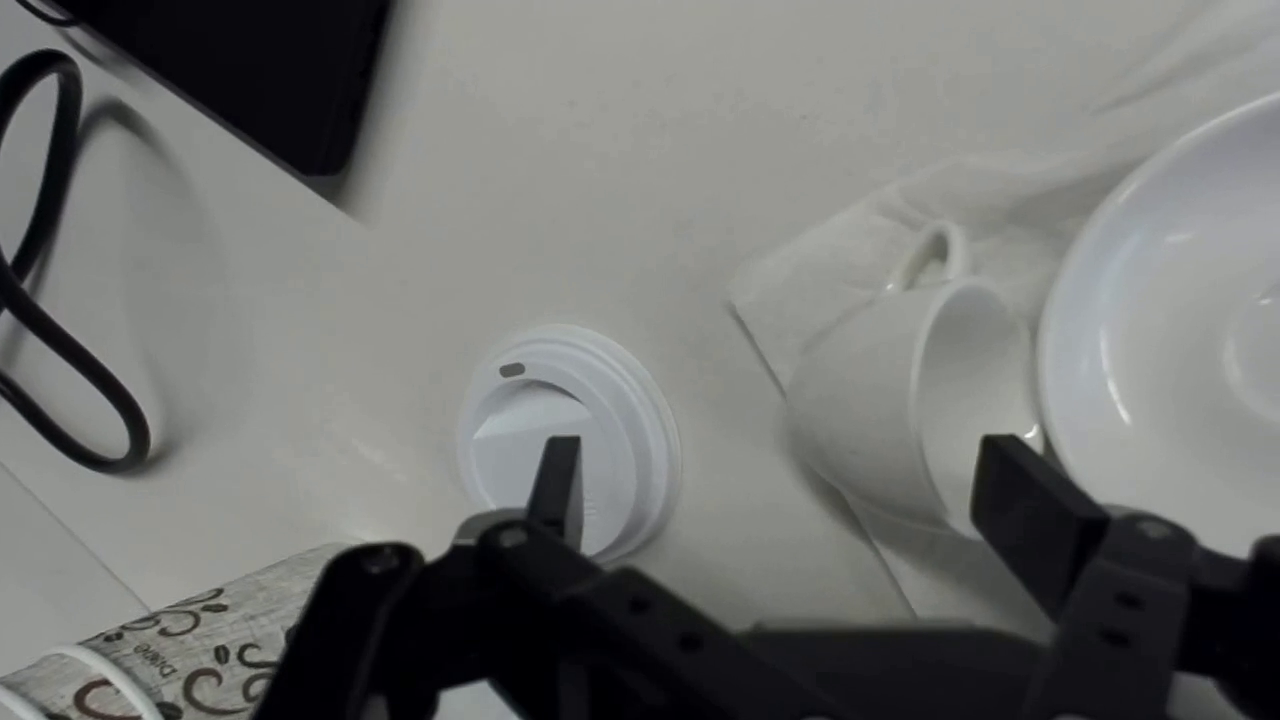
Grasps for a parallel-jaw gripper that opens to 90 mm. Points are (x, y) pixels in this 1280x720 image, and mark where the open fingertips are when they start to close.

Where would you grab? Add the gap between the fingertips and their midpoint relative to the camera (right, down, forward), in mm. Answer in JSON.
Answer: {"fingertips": [[857, 517], [921, 243]], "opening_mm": 84, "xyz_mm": [69, 7, 210]}

